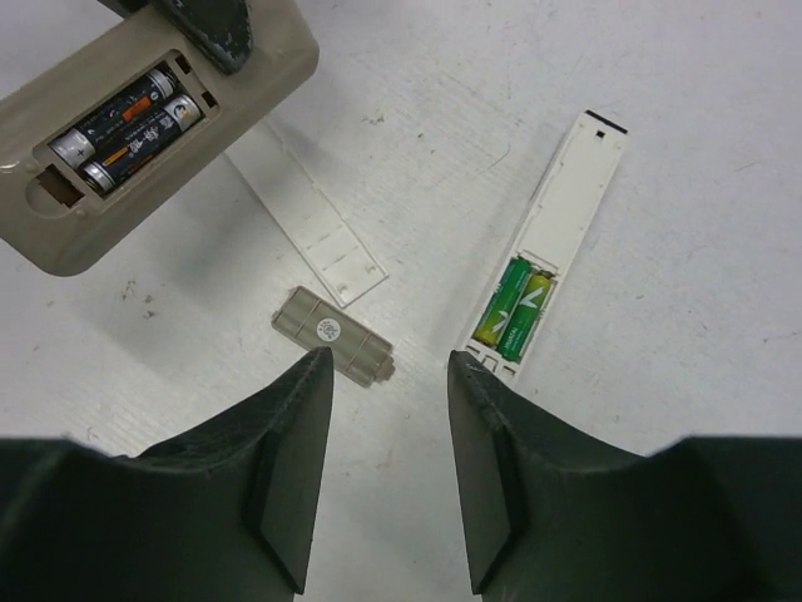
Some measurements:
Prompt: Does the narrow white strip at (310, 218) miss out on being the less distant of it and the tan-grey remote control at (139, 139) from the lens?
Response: Yes

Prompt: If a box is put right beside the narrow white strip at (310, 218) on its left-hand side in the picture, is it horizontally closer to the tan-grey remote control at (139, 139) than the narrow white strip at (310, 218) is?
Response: Yes

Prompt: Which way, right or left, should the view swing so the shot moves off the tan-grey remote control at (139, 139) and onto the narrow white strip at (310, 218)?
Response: Right

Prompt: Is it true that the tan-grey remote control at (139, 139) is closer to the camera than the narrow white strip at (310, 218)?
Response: Yes

